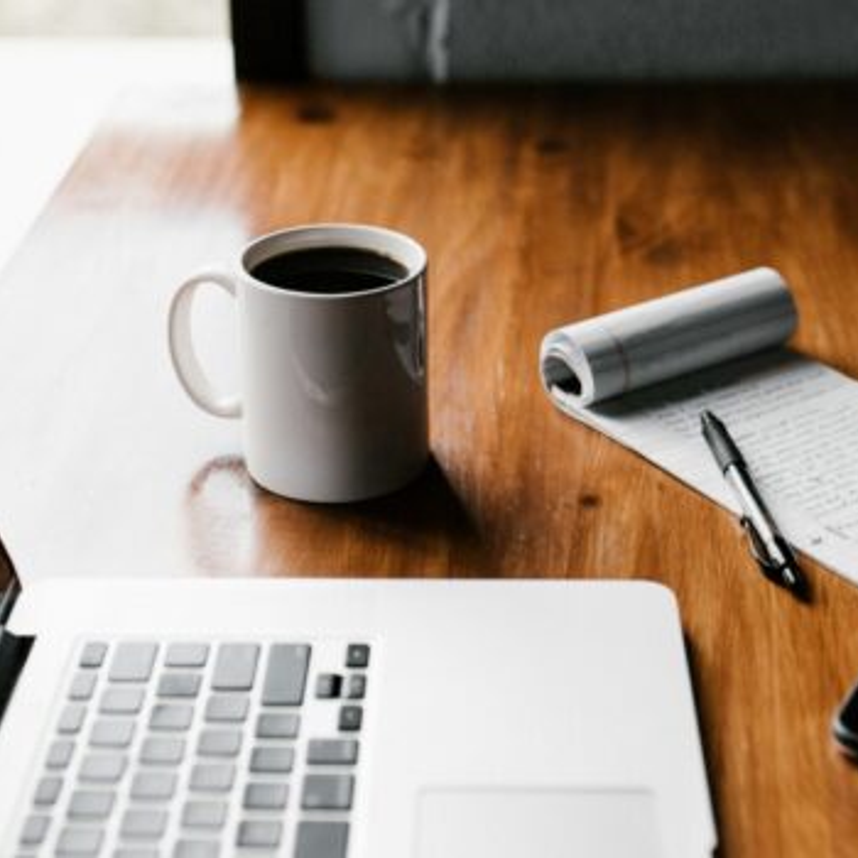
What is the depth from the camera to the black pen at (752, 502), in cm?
81.0
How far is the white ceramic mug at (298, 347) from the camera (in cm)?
81.1
